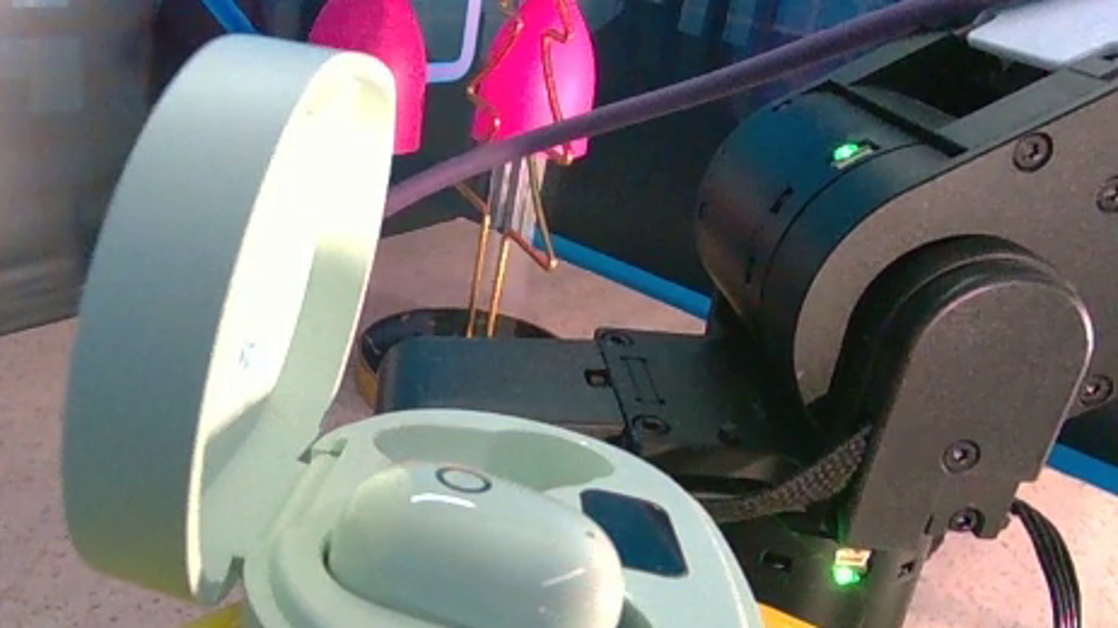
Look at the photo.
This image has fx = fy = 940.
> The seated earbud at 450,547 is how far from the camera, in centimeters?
6.2
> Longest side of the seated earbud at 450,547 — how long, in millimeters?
20
